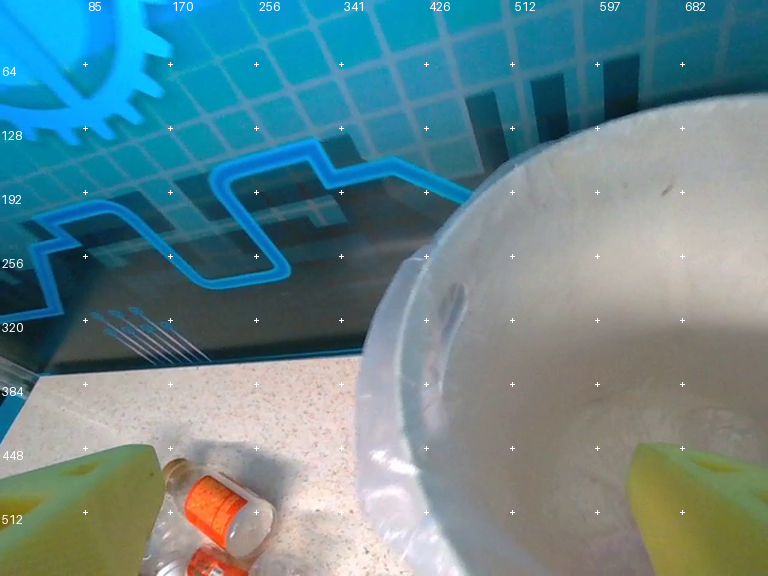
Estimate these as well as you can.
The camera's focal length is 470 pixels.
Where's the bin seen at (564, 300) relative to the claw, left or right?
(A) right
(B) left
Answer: (A)
